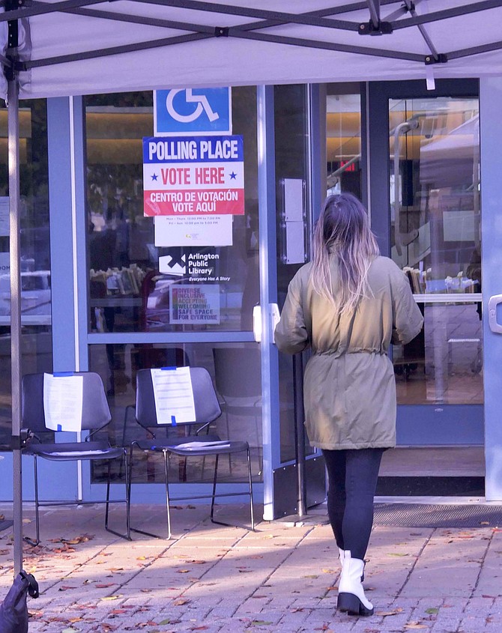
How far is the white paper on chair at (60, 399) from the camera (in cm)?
1208.6
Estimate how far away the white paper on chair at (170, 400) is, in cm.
1210.9
